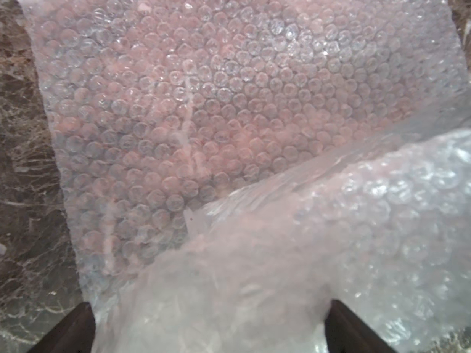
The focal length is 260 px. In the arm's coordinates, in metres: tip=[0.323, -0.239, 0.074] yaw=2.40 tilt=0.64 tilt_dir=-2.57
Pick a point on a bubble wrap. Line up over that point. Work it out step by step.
Bubble wrap: pixel (220, 62)
Spot straight below the gripper: (189, 276)
Offset right in the image ≈ 0.018 m
Offset up in the image ≈ 0.125 m
Image right, in the arm's axes = (cos(yaw), sin(yaw)) = (cos(2.40), sin(2.40)) = (-0.737, 0.675)
Image up, in the arm's axes = (-sin(yaw), cos(yaw)) = (-0.675, -0.737)
Move = offset right × image right + offset up × image up = 0.018 × (-0.737, 0.675) + 0.125 × (-0.675, -0.737) = (-0.098, -0.080) m
Goal = tip + move = (0.323, -0.239) + (-0.098, -0.080) = (0.225, -0.319) m
Length of the move = √((-0.098)² + (-0.080)²) = 0.127 m
Lined up to begin with (within 0.02 m)? 0.127 ≥ 0.02, so no
